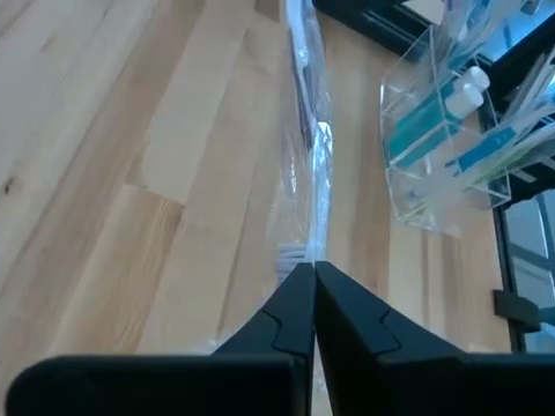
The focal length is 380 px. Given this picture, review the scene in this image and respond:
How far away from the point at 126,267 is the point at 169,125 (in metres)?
0.115

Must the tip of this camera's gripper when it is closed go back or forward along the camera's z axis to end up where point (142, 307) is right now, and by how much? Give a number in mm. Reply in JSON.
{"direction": "forward", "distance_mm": 119}

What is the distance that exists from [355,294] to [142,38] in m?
0.309

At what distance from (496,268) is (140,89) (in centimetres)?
37.6

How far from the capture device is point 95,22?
0.300 meters

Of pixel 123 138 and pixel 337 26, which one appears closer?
pixel 123 138

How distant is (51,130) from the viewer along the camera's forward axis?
250mm

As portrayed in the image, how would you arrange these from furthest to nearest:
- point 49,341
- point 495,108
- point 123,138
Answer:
1. point 495,108
2. point 123,138
3. point 49,341

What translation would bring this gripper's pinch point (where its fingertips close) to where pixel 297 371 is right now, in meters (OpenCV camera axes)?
(-0.010, -0.004, -0.074)

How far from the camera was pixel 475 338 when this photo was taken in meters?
0.329

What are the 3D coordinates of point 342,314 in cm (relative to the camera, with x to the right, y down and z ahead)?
(1.3, 2.1, 7.3)

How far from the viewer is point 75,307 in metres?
0.214

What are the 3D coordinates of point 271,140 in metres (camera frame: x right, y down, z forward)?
(-0.005, -0.058, 0.324)

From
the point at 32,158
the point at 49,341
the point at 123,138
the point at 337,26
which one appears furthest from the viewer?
the point at 337,26

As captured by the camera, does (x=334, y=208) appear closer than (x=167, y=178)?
No

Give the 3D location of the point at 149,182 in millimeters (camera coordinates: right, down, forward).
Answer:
(-90, -18, 264)

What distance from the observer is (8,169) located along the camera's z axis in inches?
9.02

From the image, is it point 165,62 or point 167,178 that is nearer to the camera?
point 167,178

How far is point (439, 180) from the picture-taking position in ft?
1.030

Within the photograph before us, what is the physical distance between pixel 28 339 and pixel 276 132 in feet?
0.761

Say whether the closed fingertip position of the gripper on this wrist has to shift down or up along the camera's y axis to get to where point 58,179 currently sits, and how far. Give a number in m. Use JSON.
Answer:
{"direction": "up", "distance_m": 0.038}

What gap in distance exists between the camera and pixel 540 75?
42.4 centimetres

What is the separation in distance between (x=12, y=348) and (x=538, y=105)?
13.40 inches

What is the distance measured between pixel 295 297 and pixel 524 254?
2.082 metres

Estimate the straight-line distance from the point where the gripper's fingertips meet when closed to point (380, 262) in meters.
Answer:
0.225

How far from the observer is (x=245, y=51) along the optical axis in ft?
1.170

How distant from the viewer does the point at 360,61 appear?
0.427 meters
